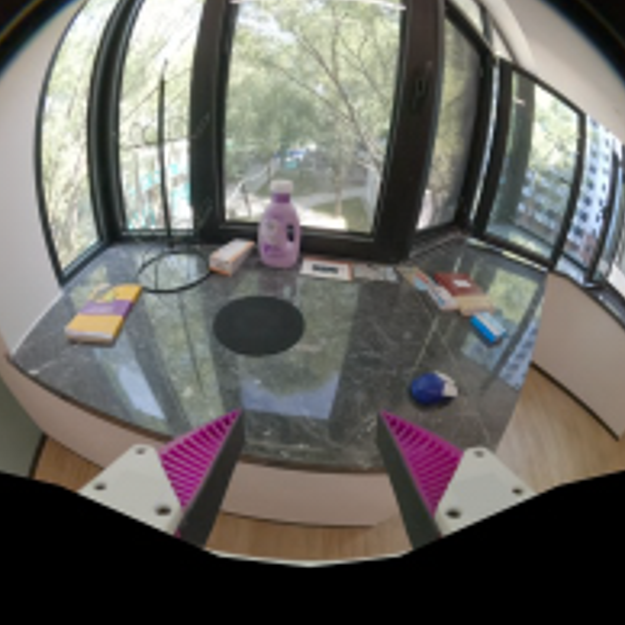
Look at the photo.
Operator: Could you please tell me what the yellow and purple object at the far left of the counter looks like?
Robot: A rectangular box or book
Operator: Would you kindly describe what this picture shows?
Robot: A gripper with two magenta-ribbed fingers faces a dark marbled window ledge holding a purple bottle, a round black mat, boxes and other small items, with trees visible outside.
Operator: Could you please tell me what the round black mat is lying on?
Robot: A dark, shiny marbled countertop
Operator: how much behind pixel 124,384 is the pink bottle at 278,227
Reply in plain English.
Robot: I'd say 337 millimetres.
